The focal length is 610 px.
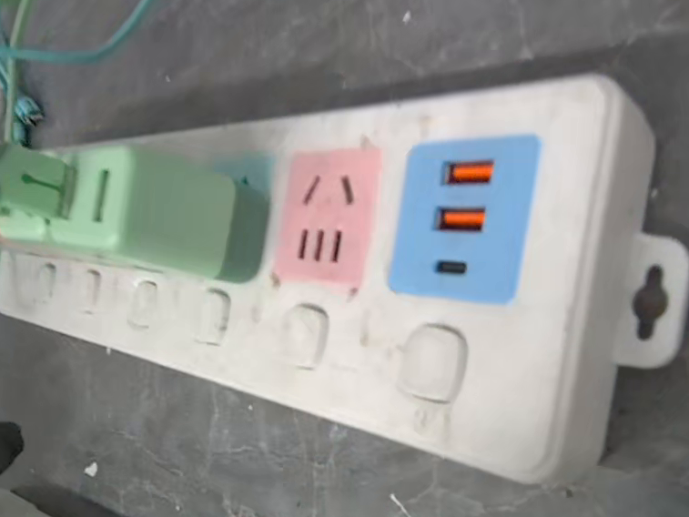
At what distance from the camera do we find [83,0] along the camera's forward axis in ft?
1.225

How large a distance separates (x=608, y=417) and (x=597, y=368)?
1.5cm

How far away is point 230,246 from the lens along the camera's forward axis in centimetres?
17.4

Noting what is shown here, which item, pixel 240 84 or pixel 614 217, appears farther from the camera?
pixel 240 84

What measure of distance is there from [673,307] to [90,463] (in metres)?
0.257

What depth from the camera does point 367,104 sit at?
0.207 meters

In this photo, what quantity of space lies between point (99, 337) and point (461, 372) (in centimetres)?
16.2

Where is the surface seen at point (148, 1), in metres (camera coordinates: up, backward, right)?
(0.116, -0.317, -0.097)

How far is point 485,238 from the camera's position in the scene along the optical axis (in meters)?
0.134

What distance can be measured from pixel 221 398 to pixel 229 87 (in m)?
0.119

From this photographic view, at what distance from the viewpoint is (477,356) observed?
0.130m

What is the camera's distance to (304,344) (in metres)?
0.162

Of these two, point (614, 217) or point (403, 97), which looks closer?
point (614, 217)

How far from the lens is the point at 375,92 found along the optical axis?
0.674 feet

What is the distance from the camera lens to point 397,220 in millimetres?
151

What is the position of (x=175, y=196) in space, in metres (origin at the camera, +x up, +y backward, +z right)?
(0.014, -0.160, -0.044)

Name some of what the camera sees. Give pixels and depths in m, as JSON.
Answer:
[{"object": "free pink socket", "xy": [330, 219], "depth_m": 0.166}]

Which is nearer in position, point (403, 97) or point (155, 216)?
point (155, 216)
